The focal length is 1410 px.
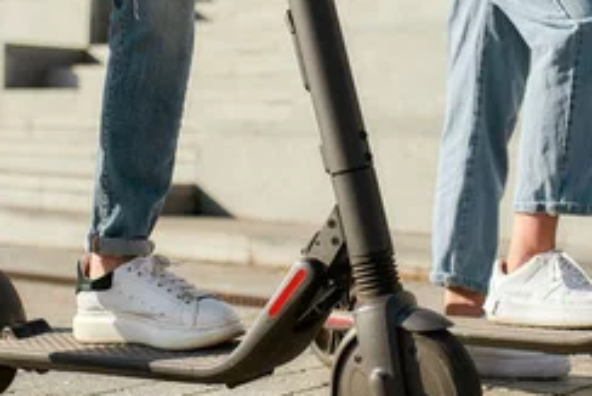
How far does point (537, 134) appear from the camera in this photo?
322 cm

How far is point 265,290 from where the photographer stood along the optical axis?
18.6 feet

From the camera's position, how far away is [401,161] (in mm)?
6987

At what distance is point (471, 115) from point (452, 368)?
1.31 meters

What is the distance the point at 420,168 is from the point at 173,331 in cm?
427

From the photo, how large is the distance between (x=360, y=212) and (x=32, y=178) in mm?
6473

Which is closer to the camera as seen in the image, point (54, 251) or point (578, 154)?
point (578, 154)

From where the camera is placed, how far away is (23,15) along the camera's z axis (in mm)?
11665

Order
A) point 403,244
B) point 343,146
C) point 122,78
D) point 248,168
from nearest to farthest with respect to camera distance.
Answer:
point 343,146 < point 122,78 < point 403,244 < point 248,168

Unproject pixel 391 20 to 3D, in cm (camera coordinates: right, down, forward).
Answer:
(54, -99, 785)

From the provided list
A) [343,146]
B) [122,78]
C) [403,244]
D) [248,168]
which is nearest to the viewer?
[343,146]

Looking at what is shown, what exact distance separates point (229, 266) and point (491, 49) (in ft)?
11.1

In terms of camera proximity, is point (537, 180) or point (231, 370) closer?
point (231, 370)

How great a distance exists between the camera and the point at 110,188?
2.93 m

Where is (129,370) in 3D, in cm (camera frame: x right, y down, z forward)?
(-31, 32, 266)

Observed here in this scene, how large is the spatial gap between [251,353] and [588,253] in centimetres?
374

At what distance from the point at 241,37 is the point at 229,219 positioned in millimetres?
2789

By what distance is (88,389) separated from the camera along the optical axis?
3.38m

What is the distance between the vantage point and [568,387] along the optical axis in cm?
348

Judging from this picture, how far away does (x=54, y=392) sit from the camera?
3345 millimetres

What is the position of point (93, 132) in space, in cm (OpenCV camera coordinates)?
(-135, -44, 943)

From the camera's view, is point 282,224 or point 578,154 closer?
point 578,154

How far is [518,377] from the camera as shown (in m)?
3.51
